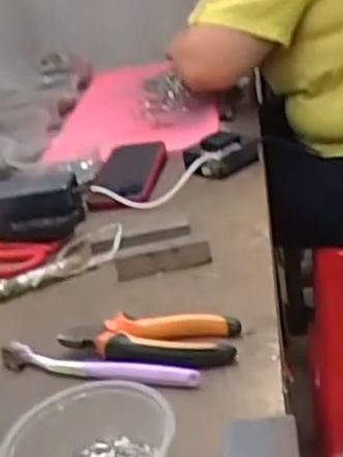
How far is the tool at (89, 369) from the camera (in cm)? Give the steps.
Edge pixels: (1, 354), (200, 378)
Actual span parallel to the image plane ~ 16.2 cm
Span in the image = sqrt((200 - 1)**2 + (378 - 354)**2) = 200 px
Focal length ~ 720 px
Distance = focal length * actual span / span in the image = 720 * 16.2 / 200 = 58.3 cm
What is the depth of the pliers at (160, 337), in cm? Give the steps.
Edge pixels: (57, 337), (235, 346)
Actual span parallel to the image plane ~ 14.6 cm
Span in the image = sqrt((235 - 57)**2 + (346 - 337)**2) = 178 px
Distance = focal length * actual span / span in the image = 720 * 14.6 / 178 = 59.1 cm
